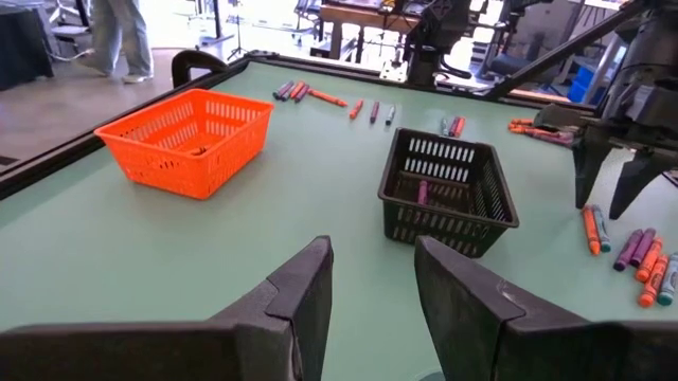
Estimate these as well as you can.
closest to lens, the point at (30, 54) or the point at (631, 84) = point at (631, 84)
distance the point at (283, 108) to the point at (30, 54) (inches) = 109.7
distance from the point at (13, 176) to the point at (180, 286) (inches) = 9.4
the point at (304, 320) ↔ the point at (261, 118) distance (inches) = 14.7
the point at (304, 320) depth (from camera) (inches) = 2.6
